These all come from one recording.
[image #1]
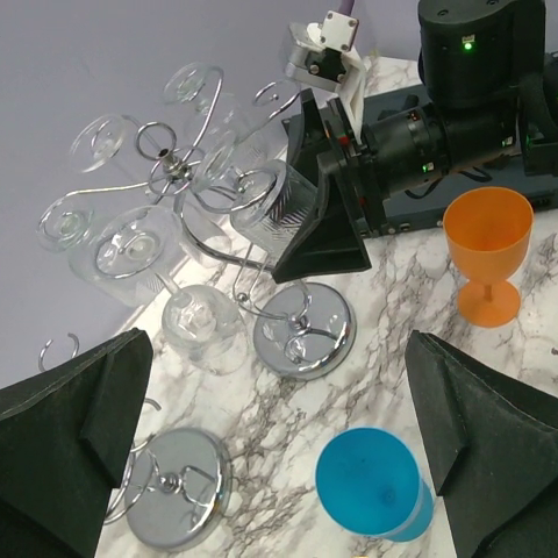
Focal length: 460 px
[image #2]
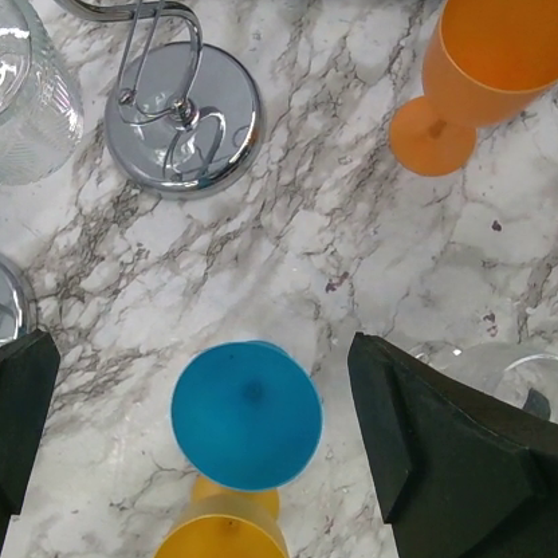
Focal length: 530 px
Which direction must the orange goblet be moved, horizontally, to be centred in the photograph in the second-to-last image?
Left
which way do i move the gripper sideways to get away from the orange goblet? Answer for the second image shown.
Left
